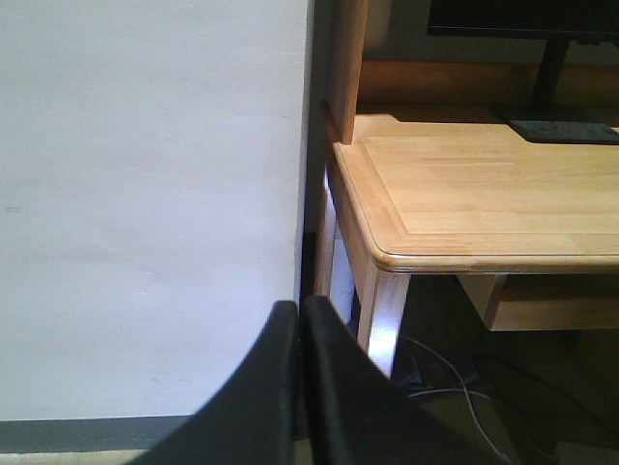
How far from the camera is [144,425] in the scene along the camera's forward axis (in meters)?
1.01

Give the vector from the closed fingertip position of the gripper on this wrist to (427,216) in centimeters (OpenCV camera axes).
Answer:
(15.0, -2.6, 44.3)

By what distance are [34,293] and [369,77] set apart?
0.71 metres

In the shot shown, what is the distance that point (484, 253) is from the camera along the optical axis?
501mm

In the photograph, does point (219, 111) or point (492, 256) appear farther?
point (219, 111)

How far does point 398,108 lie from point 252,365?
87.5cm

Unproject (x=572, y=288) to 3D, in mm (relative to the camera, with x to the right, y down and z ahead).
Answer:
(308, 85, 548)

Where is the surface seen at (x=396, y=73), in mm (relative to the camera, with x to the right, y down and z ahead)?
(182, -265, 911)

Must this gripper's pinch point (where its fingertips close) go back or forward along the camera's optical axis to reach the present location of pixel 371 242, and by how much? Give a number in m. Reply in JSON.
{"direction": "forward", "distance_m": 0.396}

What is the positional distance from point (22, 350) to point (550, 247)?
2.931 feet

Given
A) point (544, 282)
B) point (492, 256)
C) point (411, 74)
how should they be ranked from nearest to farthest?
point (492, 256) → point (544, 282) → point (411, 74)

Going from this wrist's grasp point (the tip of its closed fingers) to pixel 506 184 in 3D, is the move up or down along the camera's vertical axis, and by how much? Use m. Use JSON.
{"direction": "up", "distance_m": 0.068}

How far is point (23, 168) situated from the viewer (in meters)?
0.72

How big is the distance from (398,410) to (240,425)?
2.3cm

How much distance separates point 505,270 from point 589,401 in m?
1.01

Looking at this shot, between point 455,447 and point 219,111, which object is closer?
point 455,447

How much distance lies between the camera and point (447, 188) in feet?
2.06

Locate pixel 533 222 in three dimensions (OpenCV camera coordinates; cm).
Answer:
(27.1, 1.1, 56.1)

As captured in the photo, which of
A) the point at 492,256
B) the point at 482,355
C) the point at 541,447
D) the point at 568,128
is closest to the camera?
the point at 492,256

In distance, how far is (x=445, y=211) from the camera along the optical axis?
1.884 ft

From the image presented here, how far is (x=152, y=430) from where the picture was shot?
3.333ft

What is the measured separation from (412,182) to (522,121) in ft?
1.11

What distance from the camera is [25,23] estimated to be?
2.036 ft

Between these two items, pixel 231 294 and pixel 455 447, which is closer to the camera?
pixel 455 447

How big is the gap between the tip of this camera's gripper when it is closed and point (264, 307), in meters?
0.78

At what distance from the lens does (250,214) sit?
2.587 feet

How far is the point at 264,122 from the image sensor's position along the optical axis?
712 mm
